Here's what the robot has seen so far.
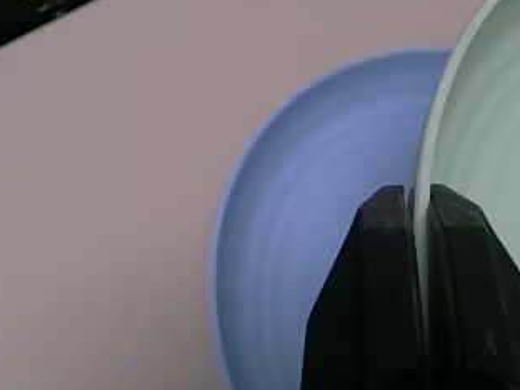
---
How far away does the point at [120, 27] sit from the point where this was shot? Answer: 26 centimeters or so.
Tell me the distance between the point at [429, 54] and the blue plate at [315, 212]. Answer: It's about 8 centimeters.
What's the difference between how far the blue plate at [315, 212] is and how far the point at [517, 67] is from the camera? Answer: 4 centimeters.
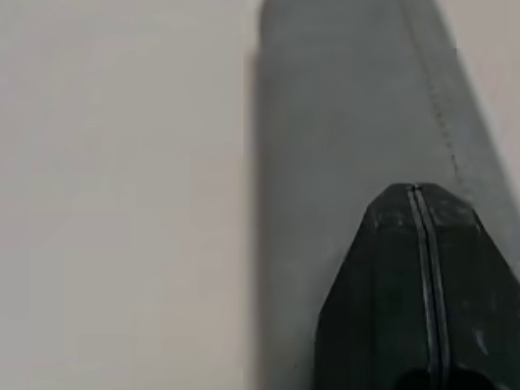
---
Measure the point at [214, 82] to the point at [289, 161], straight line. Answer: approx 8 centimeters
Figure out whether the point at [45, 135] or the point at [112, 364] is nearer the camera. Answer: The point at [112, 364] is nearer.
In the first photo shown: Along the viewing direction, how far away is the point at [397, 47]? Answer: Roughly 27 centimeters from the viewpoint.
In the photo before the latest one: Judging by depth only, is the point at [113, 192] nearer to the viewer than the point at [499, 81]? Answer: no
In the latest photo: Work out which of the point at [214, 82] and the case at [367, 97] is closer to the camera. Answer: I'd say the case at [367, 97].
